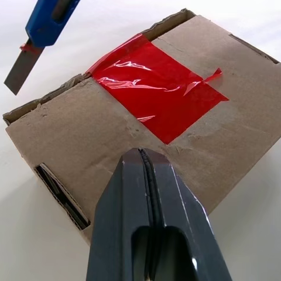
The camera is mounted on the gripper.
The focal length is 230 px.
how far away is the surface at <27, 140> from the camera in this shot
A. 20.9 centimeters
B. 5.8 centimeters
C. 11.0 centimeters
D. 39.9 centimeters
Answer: C
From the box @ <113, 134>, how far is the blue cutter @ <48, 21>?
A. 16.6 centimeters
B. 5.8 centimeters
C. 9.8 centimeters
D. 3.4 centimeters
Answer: B
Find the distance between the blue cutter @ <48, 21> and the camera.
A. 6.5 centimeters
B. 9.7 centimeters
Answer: B
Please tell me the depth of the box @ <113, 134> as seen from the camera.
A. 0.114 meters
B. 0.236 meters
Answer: A
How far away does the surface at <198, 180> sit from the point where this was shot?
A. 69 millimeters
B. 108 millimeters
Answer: B
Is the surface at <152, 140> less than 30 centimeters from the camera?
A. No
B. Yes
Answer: B
